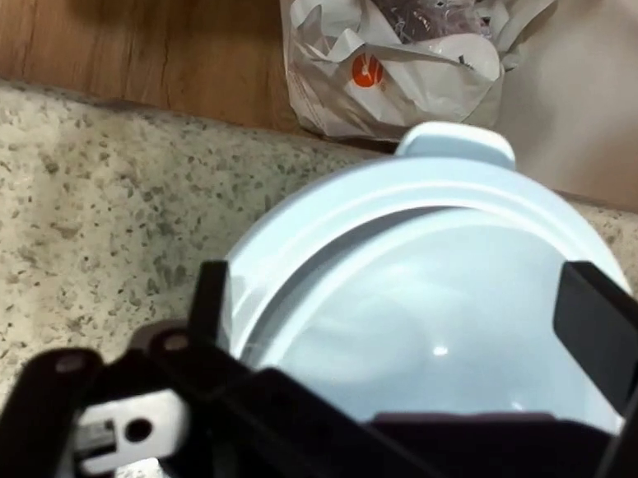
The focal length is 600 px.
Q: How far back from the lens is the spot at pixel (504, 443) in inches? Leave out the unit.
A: 3.7
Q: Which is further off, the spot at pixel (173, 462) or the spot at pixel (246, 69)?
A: spot at pixel (246, 69)
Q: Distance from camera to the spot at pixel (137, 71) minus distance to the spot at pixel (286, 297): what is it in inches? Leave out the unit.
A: 33.1
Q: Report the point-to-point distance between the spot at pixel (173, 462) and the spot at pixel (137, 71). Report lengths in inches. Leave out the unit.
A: 40.0
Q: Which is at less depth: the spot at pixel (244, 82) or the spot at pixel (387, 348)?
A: spot at pixel (387, 348)
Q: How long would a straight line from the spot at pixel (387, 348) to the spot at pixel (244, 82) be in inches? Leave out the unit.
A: 36.2
